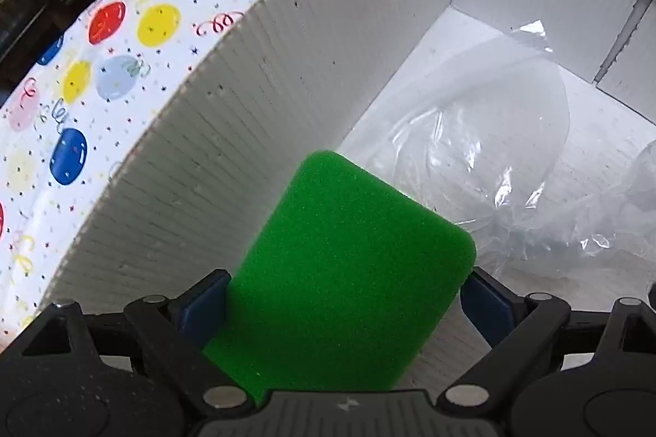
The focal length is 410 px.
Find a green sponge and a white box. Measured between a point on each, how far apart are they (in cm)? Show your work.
Green sponge: pixel (345, 278), depth ≈ 12.5 cm
White box: pixel (252, 118), depth ≈ 14.4 cm
Gap across the image ≈ 6.2 cm
Depth gap = 14.4 - 12.5 = 1.9 cm
Distance = sqrt(gap across the image^2 + depth gap^2) = sqrt(6.2^2 + 1.9^2) = 6.5 cm
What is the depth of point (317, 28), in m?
0.148
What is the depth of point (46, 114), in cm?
27.1
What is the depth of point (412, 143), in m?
0.208
